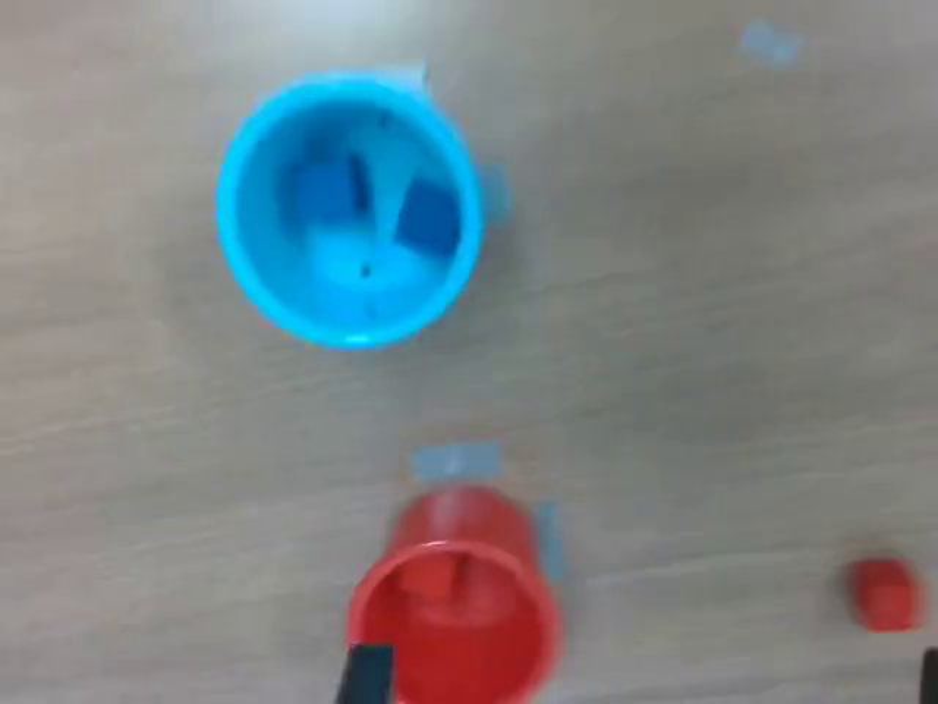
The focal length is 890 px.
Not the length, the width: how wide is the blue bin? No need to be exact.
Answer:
~0.10m
